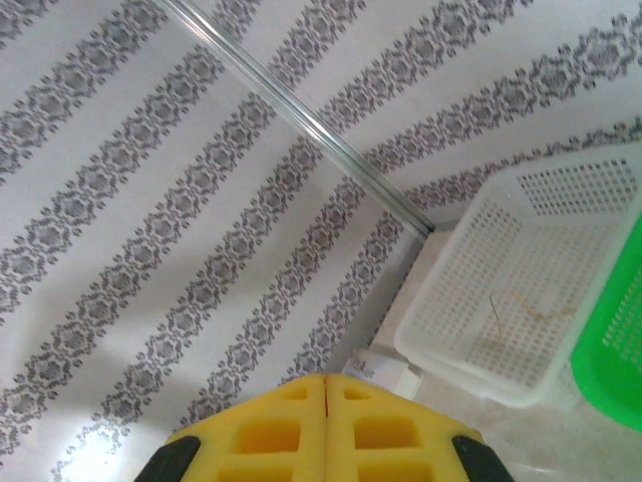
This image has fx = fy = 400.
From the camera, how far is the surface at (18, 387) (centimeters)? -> 62.6 cm
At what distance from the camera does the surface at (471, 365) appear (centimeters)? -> 57.2 cm
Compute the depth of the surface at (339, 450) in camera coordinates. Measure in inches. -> 2.4 in
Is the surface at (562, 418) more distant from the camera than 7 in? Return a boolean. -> True
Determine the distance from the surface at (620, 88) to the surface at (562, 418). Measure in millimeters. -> 394 mm
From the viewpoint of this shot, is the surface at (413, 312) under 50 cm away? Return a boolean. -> False
